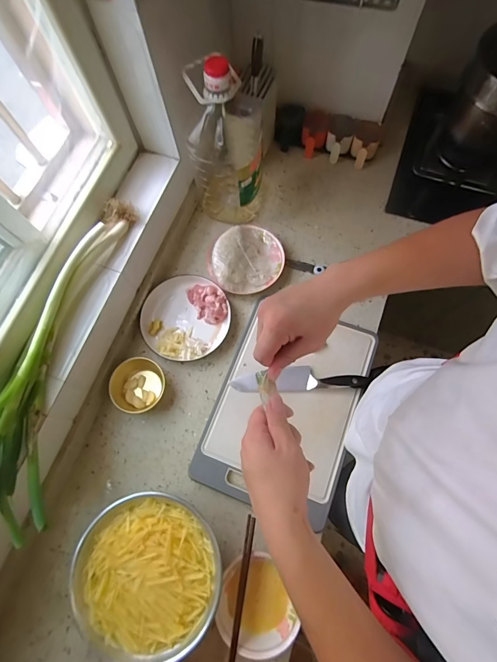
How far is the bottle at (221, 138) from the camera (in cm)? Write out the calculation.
Edges: (220, 54), (231, 224)
True span ≈ 36.5 cm
Span in pixels = √((231 − 220)² + (224 − 54)²) = 170 px
Focal length ≈ 350 px
Depth = focal length × true span ÷ span in pixels = 350 × 36.5 ÷ 170 = 75.1 cm
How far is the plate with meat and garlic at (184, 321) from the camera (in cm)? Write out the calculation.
Edges: (139, 318), (230, 318)
True span ≈ 20.9 cm
Span in pixels = 230 − 139 = 91 px
Depth = focal length × true span ÷ span in pixels = 350 × 20.9 ÷ 91 = 80.4 cm
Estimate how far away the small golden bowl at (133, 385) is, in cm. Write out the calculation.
Edges: (137, 356), (137, 414)
True span ≈ 12.4 cm
Span in pixels = 414 − 356 = 58 px
Depth = focal length × true span ÷ span in pixels = 350 × 12.4 ÷ 58 = 74.8 cm
